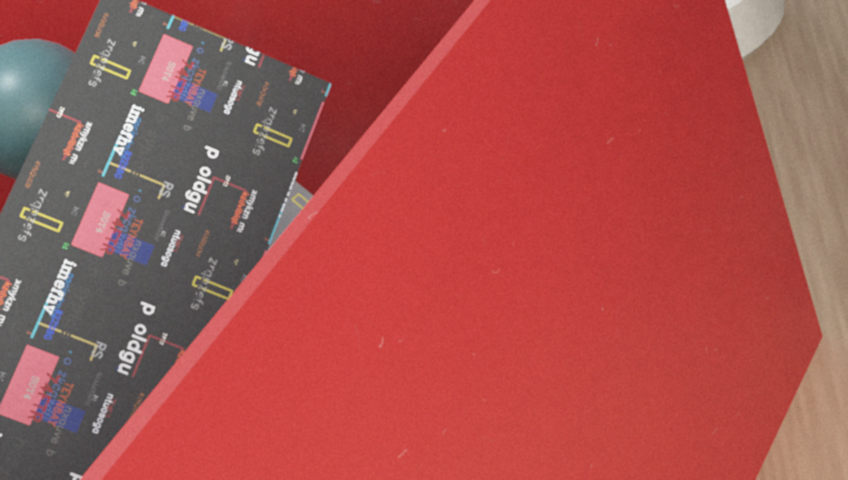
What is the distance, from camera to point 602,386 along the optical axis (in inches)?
16.54

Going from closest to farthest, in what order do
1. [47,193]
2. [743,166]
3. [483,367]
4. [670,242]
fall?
1. [483,367]
2. [47,193]
3. [670,242]
4. [743,166]

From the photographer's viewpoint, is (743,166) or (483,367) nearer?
(483,367)

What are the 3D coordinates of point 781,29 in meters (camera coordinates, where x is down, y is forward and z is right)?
(-0.102, 0.722, 0.173)

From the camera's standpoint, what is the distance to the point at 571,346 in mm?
405

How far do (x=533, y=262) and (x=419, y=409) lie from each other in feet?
0.19

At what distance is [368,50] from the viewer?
56.1cm

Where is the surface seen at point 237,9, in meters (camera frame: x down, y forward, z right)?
(-0.090, 0.582, -0.073)

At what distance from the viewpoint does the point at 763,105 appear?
678mm

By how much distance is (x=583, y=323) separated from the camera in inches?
16.13

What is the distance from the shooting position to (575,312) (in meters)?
0.41

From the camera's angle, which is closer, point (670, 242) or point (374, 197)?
point (374, 197)

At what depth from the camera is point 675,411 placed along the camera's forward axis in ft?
1.50

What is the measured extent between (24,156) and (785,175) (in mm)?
313

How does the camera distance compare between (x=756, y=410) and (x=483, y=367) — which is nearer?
(x=483, y=367)

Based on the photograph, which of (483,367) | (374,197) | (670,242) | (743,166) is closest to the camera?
(374,197)

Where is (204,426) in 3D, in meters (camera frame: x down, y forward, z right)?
(0.037, 0.294, -0.043)

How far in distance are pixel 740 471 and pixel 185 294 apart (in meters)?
0.20

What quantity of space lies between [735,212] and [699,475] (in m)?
0.09

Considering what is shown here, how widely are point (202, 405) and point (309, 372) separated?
32mm

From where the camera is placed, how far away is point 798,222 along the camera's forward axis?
60.5 centimetres

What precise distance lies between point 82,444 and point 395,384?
103 mm

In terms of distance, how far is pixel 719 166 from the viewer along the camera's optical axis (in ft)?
1.55
